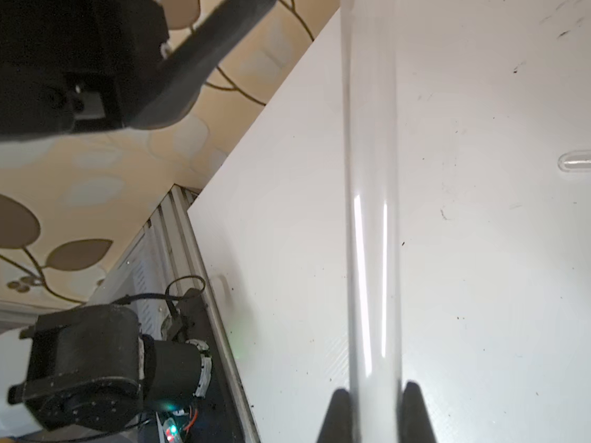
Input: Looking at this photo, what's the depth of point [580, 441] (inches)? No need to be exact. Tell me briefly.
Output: 7 in, roughly.
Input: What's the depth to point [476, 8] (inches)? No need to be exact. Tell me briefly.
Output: It's 12 in away.
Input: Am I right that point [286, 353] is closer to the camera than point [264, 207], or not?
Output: Yes.
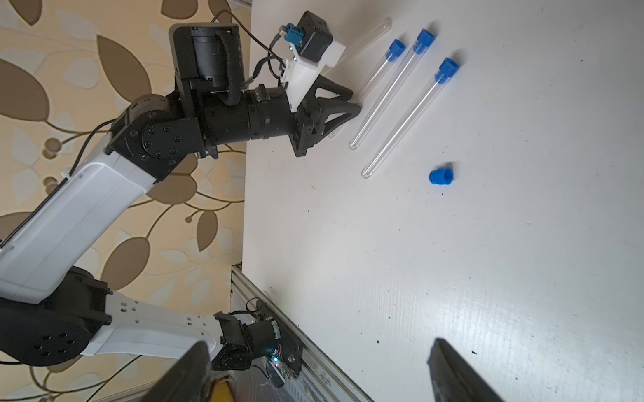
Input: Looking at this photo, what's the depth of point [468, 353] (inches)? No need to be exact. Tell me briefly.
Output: 11 in, roughly.
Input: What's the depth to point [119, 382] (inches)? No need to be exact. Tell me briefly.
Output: It's 29 in away.
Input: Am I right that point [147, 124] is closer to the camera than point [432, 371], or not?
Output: No.
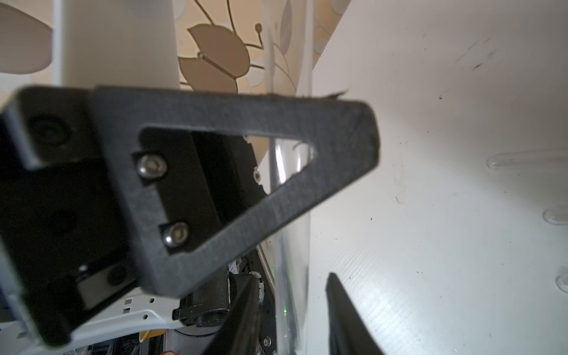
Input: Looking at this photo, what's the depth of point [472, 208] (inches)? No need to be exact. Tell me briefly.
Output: 8 in, roughly.
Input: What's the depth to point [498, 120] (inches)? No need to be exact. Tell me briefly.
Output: It's 8 in away.
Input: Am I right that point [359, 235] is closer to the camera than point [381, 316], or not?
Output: No.
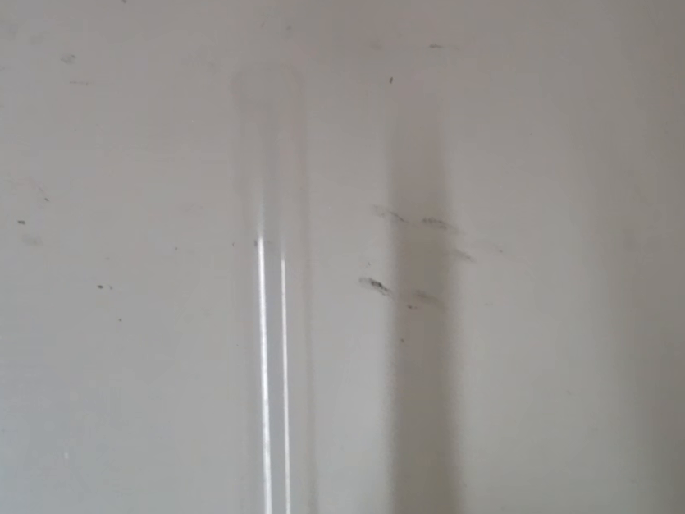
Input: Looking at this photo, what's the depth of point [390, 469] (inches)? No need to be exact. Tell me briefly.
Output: 6 in, roughly.
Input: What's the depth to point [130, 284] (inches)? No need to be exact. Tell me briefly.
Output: It's 6 in away.
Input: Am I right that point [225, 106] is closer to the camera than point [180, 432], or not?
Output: No.
